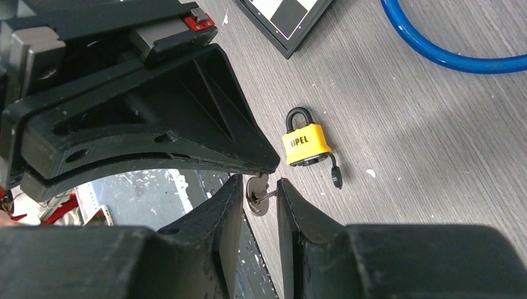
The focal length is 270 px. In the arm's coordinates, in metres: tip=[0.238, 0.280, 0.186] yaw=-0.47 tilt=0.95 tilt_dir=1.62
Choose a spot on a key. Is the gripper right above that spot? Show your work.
Key: pixel (256, 199)
Spot straight below the gripper: (353, 153)
Offset right in the picture: about -0.005 m
Offset up in the picture: about -0.013 m
Picture right, in the arm's axes = (cos(yaw), sin(yaw)) = (cos(-0.47), sin(-0.47)) = (0.892, -0.453)
Picture up, in the arm's axes = (-sin(yaw), cos(yaw)) = (0.453, 0.892)
Move = offset right * picture right + offset up * picture up = -0.005 * (0.892, -0.453) + (-0.013) * (0.453, 0.892) = (-0.010, -0.009) m
Target = tip + move = (0.238, 0.280) + (-0.010, -0.009) = (0.228, 0.271) m
Distance to move = sqrt((-0.010)^2 + (-0.009)^2) = 0.013 m
Lined up (within 0.02 m)? 0.013 < 0.02, so yes
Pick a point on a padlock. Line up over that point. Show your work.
Padlock: pixel (304, 145)
Spot straight below the gripper: (353, 153)
Offset right in the picture: about -0.046 m
Offset up in the picture: about 0.009 m
Picture right, in the arm's axes = (cos(yaw), sin(yaw)) = (cos(-0.47), sin(-0.47)) = (0.892, -0.453)
Picture up, in the arm's axes = (-sin(yaw), cos(yaw)) = (0.453, 0.892)
Move = offset right * picture right + offset up * picture up = -0.046 * (0.892, -0.453) + 0.009 * (0.453, 0.892) = (-0.037, 0.029) m
Target = tip + move = (0.238, 0.280) + (-0.037, 0.029) = (0.201, 0.309) m
Distance to move = sqrt((-0.037)^2 + 0.029^2) = 0.047 m
Already lined up (within 0.02 m)? 0.047 >= 0.02, so no
